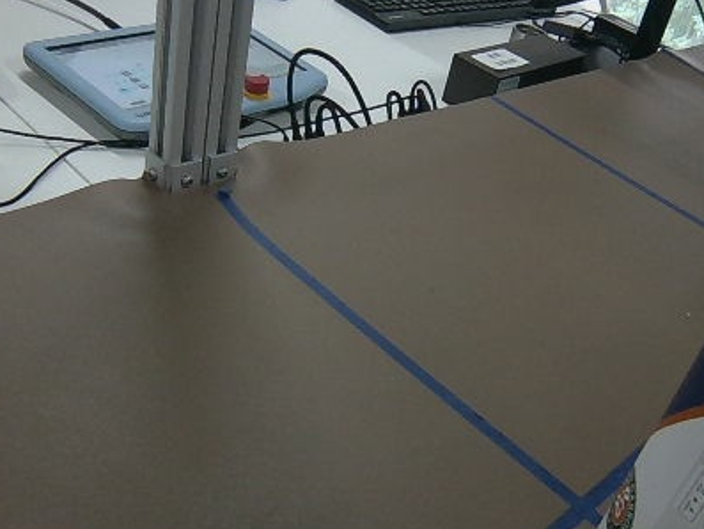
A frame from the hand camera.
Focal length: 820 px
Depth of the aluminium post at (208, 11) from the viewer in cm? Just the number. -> 57.0
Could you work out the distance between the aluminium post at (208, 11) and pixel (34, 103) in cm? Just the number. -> 41.6
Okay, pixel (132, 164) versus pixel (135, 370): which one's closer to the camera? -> pixel (135, 370)
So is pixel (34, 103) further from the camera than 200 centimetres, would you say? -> Nope
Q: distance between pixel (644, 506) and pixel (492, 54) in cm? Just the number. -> 91.8
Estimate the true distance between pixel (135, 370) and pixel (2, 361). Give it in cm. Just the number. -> 7.2
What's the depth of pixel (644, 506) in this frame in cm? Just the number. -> 29.5
